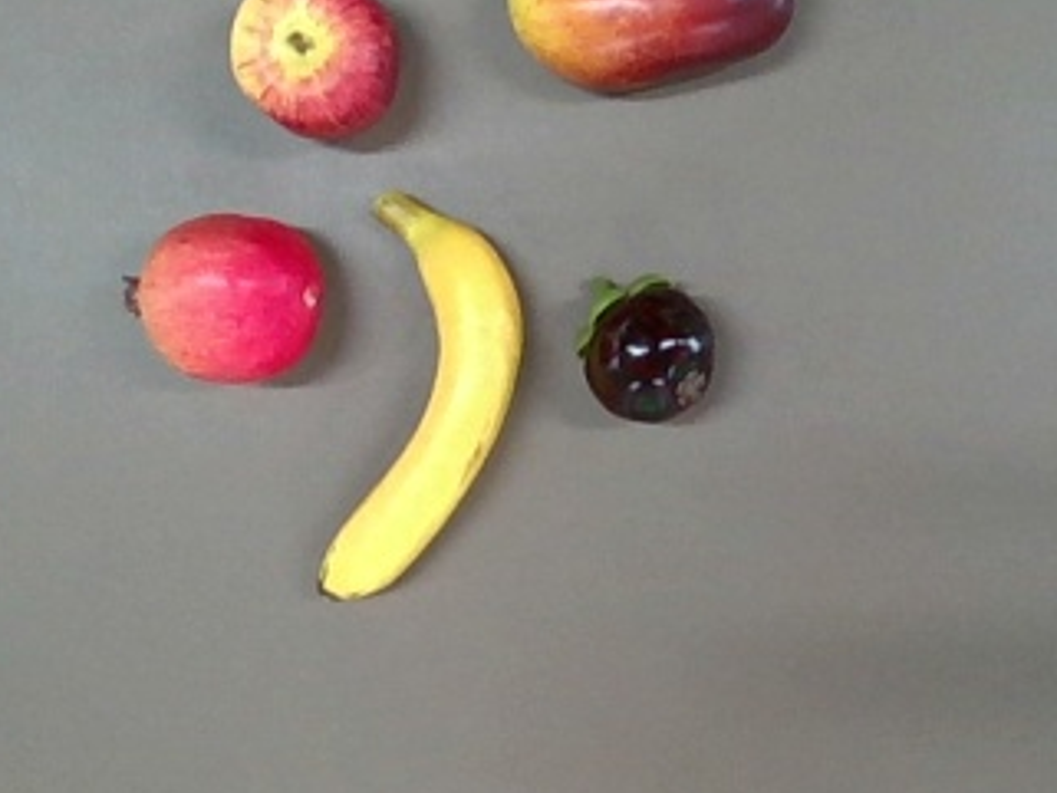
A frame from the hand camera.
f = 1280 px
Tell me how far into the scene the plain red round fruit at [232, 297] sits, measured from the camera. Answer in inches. 21.3
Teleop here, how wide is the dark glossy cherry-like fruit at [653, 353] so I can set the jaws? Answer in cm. 6.0
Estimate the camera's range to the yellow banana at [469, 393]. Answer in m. 0.575
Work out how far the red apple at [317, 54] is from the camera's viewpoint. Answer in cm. 53.0
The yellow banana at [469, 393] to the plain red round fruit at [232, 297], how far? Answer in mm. 110
